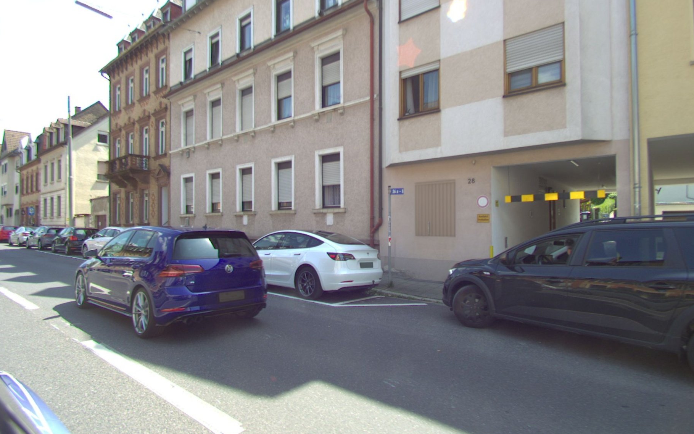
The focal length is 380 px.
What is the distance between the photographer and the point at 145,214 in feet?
74.3

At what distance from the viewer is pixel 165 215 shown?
21.2m

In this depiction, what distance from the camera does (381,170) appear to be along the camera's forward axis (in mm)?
11270

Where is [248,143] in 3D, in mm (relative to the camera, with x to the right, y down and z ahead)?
(-4067, -2971, 15632)

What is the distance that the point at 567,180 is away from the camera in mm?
15693

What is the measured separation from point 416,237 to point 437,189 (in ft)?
4.55

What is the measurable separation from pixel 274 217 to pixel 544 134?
960 centimetres

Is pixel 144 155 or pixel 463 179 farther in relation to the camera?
pixel 144 155

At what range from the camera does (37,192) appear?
3850cm

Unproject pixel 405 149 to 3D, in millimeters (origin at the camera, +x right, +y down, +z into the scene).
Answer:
(1567, -1762, 10312)

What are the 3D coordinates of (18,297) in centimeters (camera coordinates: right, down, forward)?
(-634, 151, 715)

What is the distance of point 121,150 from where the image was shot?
24418 millimetres

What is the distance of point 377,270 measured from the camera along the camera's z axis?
8081mm

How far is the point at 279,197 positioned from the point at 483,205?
26.0 feet

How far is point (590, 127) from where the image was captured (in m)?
7.79

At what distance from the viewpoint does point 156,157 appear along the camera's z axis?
20937 millimetres

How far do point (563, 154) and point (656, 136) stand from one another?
1581 mm

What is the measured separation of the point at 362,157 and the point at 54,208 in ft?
118

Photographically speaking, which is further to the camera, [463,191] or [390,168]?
[390,168]

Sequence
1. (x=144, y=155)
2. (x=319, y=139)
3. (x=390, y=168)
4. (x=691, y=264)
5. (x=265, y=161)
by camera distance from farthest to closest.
(x=144, y=155), (x=265, y=161), (x=319, y=139), (x=390, y=168), (x=691, y=264)

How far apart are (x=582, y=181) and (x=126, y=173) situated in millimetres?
22884

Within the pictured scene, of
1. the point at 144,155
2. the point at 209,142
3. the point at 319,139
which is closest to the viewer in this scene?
the point at 319,139

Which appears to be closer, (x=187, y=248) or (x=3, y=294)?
(x=187, y=248)
